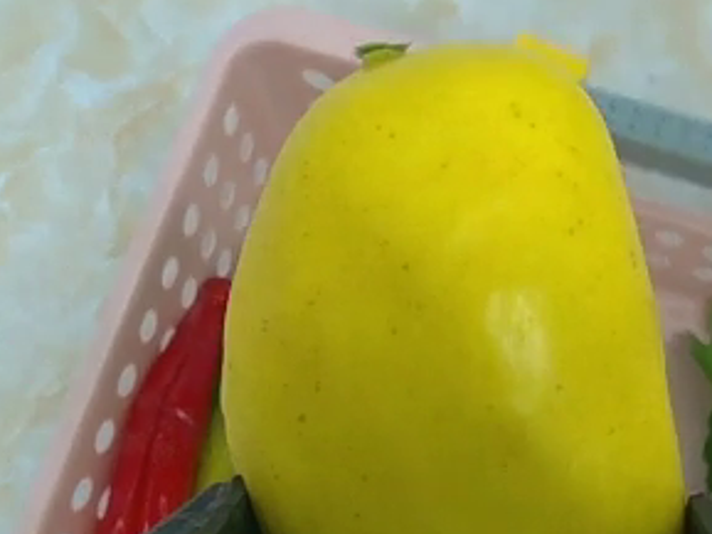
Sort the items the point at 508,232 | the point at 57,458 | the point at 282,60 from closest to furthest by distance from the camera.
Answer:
the point at 508,232, the point at 57,458, the point at 282,60

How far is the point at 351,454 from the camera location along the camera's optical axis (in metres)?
0.128

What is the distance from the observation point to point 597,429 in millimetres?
123

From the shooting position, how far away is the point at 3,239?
0.365 meters

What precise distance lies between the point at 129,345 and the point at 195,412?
2.4 centimetres

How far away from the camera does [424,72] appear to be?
13.4 cm

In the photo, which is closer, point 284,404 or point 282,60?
point 284,404

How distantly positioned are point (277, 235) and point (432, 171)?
0.075ft

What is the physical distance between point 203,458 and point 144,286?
4.7 cm

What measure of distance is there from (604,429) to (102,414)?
17.2cm

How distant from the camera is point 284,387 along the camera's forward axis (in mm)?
133

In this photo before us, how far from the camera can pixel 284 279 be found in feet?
0.433

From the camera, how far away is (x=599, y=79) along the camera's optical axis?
14.27 inches

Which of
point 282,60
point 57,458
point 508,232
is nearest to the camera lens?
point 508,232

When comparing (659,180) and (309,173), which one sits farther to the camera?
(659,180)

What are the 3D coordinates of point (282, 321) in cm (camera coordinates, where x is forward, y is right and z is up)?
(13.2, -0.9, -0.7)

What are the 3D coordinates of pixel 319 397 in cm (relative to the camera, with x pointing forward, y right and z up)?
(12.9, -0.4, -1.6)

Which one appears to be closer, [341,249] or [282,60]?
[341,249]

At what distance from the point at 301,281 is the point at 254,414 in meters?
0.021

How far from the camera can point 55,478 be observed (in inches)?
10.17

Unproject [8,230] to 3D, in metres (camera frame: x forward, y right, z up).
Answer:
(0.367, -0.113, 0.011)

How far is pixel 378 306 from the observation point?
0.402 feet
